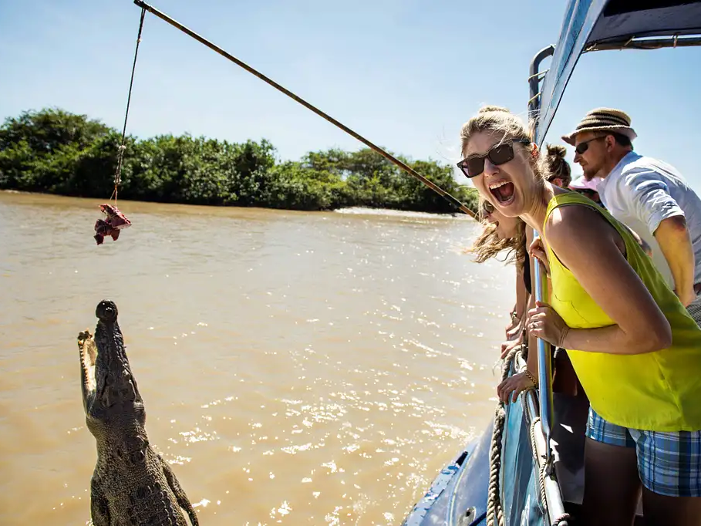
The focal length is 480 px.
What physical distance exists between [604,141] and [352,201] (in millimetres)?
29577

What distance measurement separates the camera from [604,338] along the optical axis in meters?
1.13

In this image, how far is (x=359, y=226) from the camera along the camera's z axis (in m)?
21.9

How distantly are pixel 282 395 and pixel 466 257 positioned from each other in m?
10.8

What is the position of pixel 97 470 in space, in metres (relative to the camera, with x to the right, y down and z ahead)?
(-1.10, 0.91, 2.13)

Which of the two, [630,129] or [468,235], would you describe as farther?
[468,235]

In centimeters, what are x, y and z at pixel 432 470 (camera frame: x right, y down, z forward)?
(60, 151, 353)

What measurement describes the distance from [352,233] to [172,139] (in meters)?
16.3

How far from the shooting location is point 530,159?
1382mm

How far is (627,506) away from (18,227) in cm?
1480

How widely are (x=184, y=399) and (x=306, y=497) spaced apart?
5.52ft

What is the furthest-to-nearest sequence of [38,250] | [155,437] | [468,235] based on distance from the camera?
[468,235] → [38,250] → [155,437]

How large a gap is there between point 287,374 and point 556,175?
3.39 meters

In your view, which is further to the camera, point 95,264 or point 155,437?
point 95,264

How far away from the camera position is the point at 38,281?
300 inches

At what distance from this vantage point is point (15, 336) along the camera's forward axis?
5.41 metres

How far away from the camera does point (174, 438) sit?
3.72 meters

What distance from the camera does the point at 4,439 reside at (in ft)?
11.8

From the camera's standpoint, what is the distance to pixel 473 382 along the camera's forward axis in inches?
199

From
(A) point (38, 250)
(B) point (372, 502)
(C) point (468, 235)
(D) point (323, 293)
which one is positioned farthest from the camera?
(C) point (468, 235)

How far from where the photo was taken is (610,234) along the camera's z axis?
3.49 feet

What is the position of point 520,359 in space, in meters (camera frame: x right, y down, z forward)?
(0.80, 0.45, 2.25)

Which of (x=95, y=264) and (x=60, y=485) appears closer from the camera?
(x=60, y=485)
